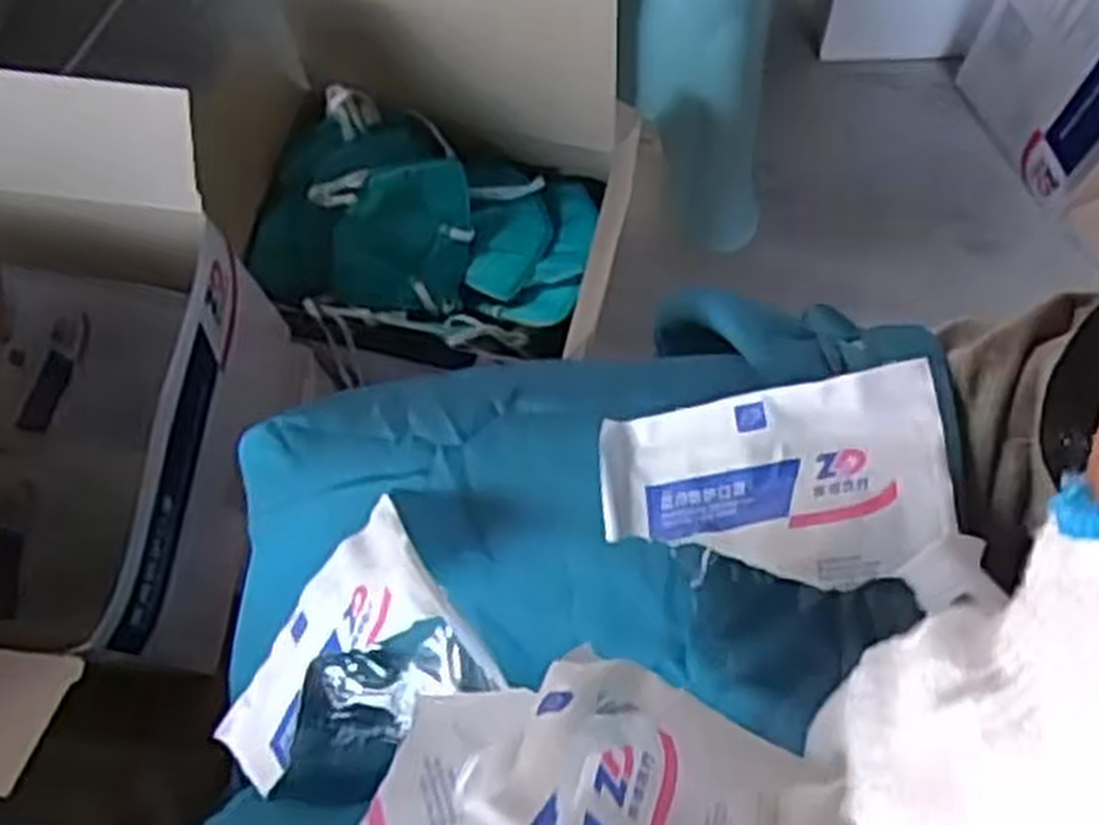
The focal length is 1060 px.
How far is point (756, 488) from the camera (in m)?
0.379
